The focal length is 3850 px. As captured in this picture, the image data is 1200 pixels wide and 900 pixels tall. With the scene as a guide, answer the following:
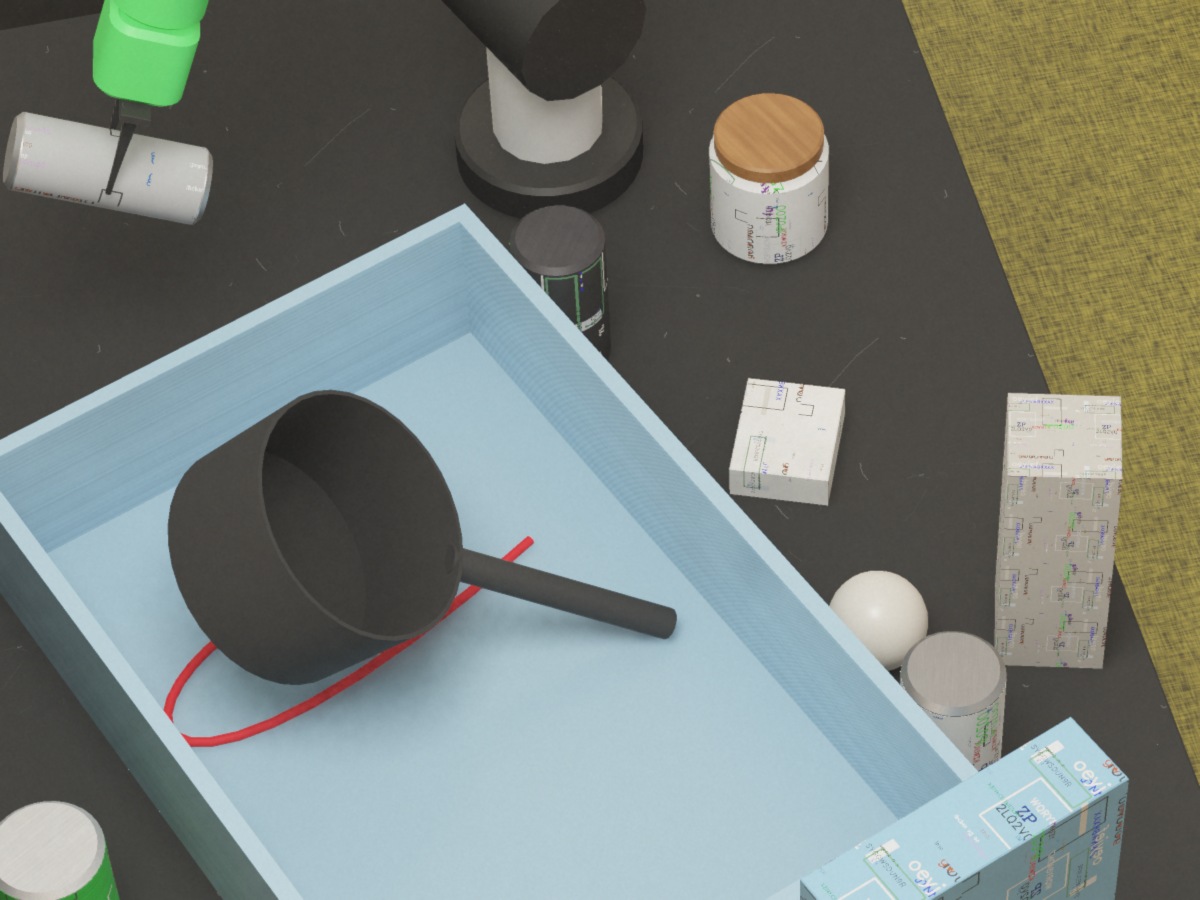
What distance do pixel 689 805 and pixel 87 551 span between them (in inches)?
18.37

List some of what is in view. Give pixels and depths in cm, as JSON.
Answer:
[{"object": "can", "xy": [89, 163], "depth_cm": 257.4}]

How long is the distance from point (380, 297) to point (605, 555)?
0.793 ft

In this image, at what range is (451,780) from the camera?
251.9 cm

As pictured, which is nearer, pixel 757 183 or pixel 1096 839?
pixel 1096 839

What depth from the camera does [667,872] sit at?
246.7cm

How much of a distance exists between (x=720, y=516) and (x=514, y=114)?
430 mm

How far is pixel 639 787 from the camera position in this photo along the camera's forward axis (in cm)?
250.9

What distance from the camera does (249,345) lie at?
8.633 ft

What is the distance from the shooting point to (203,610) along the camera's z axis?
2.44m

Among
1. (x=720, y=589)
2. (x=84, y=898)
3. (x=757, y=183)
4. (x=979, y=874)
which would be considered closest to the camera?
(x=979, y=874)

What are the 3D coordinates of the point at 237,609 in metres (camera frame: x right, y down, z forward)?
(-0.227, 0.100, 2.418)

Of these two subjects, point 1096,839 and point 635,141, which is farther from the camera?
point 635,141

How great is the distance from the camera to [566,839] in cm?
248.6

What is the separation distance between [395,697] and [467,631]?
71mm

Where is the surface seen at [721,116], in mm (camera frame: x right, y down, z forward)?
(87, -239, 2758)

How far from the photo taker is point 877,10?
2.96 m

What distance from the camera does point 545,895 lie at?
8.069 feet
